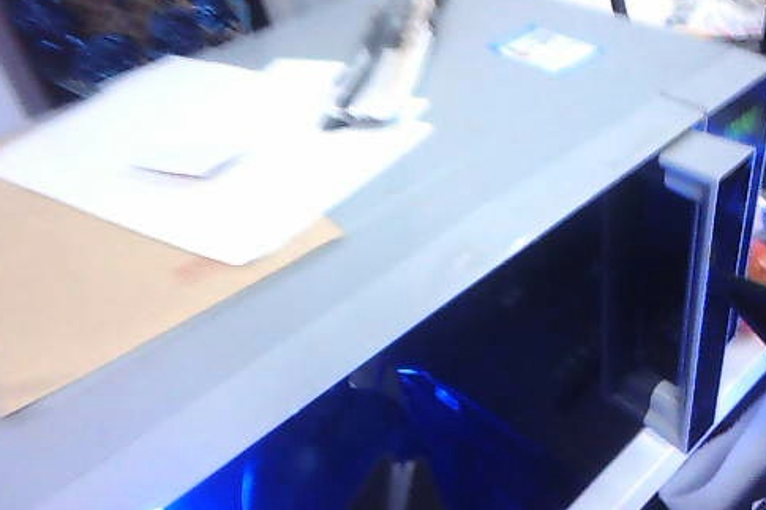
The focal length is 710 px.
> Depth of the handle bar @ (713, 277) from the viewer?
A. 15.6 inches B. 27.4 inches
A.
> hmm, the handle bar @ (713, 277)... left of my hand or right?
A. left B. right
B.
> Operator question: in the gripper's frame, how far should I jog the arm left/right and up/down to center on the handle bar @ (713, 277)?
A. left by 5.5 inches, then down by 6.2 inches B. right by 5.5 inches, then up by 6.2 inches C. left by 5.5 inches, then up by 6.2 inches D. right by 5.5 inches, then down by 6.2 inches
D.
